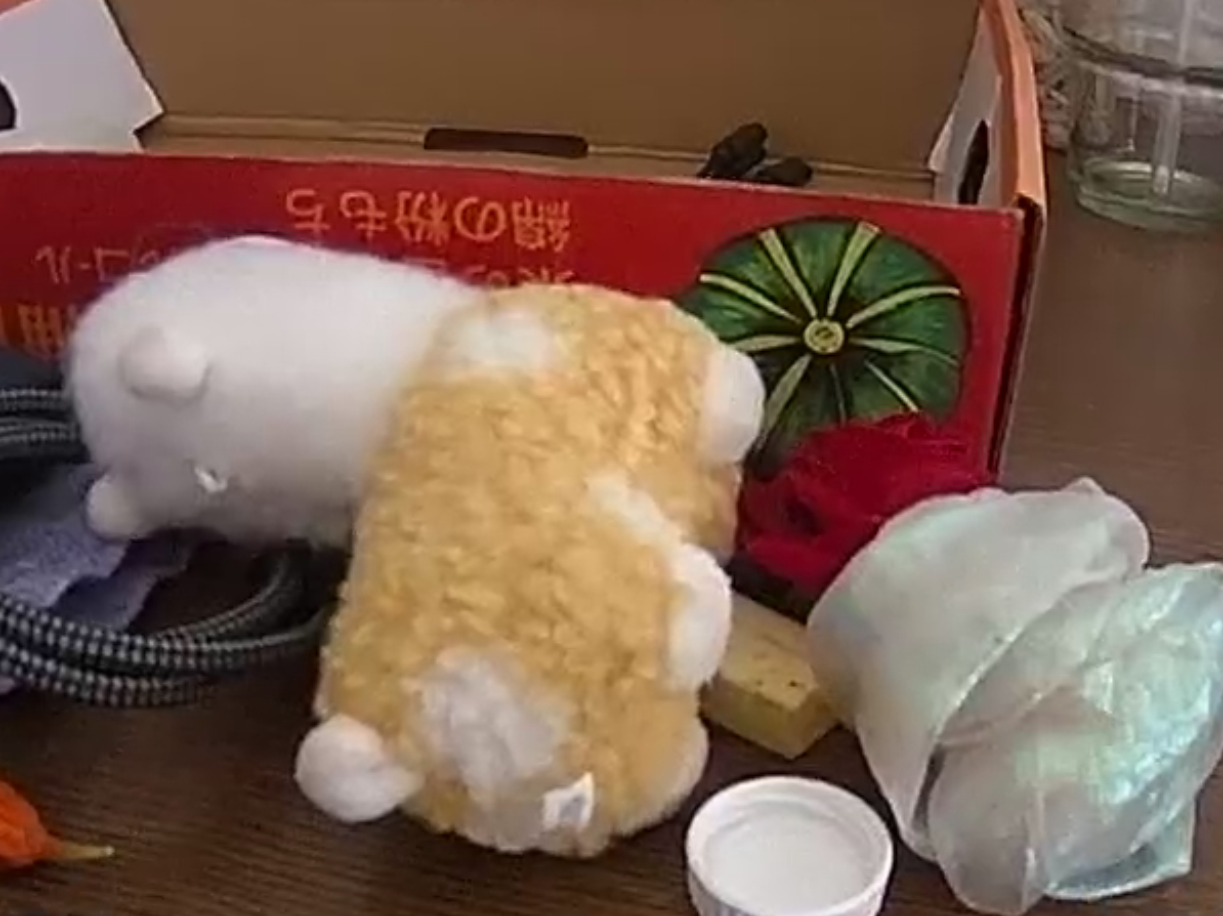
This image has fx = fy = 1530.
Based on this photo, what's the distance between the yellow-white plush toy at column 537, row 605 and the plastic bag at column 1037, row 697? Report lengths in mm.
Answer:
About 69 mm
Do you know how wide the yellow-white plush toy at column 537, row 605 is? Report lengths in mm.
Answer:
About 56 mm
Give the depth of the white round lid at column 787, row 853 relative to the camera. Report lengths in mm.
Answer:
About 223 mm
